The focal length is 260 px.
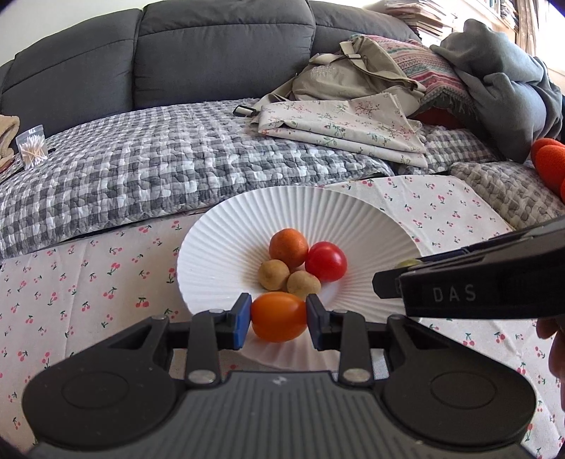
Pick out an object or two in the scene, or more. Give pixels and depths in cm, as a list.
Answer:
- orange fruit (278, 316): 14.5 cm
- dark sofa (212, 49): 62.2 cm
- white ribbed plate (226, 233): 25.1 cm

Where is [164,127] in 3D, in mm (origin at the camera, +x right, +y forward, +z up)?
(-217, 434, 208)

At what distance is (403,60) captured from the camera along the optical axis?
1.776 ft

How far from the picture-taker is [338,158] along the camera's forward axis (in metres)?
0.38

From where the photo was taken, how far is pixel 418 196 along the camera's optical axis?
359mm

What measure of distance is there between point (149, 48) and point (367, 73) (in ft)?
2.17

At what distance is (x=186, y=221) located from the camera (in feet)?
1.01

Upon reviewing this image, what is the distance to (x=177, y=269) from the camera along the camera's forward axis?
19.3 cm

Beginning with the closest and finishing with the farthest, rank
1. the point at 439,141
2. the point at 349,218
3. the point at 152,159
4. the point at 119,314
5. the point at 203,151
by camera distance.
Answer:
the point at 119,314, the point at 349,218, the point at 152,159, the point at 203,151, the point at 439,141

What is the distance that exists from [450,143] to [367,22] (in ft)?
2.20

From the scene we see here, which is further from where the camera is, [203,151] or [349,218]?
[203,151]

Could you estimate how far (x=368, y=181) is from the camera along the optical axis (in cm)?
35.9

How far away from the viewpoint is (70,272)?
23.8 centimetres

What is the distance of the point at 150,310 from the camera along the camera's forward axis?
213 millimetres

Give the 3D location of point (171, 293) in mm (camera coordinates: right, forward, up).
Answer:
(-101, 229, -52)

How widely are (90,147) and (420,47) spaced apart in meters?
0.95

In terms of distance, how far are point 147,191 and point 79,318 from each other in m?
0.18

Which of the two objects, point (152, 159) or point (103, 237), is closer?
point (103, 237)
